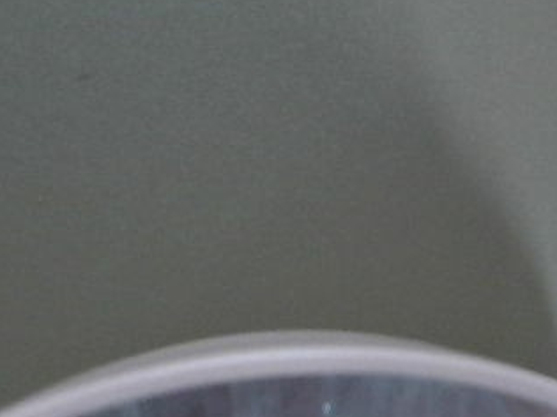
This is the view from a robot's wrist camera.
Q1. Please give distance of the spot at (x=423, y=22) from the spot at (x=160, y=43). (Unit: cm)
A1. 6.4 cm

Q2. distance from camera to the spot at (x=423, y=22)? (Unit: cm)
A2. 19.8 cm

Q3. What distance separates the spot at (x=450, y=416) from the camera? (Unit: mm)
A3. 166 mm

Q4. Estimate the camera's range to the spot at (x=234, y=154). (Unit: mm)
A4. 200 mm

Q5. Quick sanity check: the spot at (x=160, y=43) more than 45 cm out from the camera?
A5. no

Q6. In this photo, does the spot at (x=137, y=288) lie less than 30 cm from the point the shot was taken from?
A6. yes

